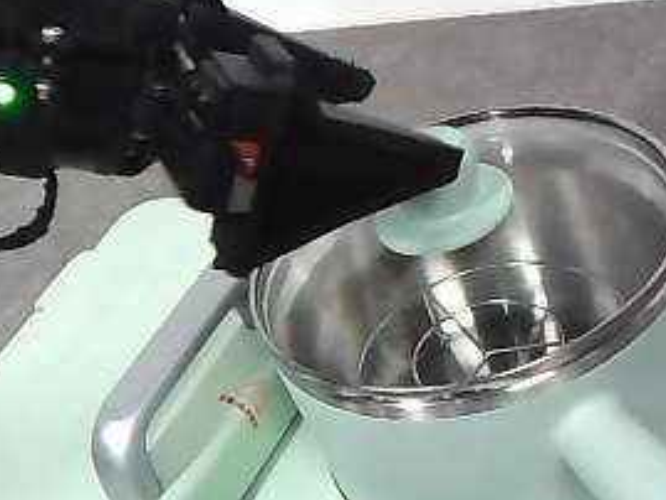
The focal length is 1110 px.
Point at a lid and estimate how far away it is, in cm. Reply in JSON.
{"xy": [384, 330], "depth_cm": 42.9}
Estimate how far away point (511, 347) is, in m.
0.397
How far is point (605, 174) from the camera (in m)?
0.416
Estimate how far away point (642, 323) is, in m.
0.357
